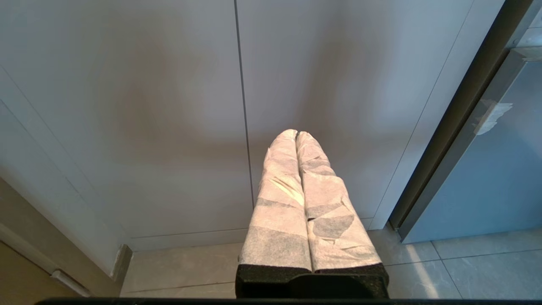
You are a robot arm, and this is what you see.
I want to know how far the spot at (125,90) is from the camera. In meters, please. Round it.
0.58 m

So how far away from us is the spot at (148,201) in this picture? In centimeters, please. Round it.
87 cm

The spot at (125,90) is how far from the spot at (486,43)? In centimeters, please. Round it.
82 cm

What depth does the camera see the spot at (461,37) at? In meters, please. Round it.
0.59 m

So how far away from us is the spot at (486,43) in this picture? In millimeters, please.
636 mm

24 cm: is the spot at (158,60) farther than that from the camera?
yes

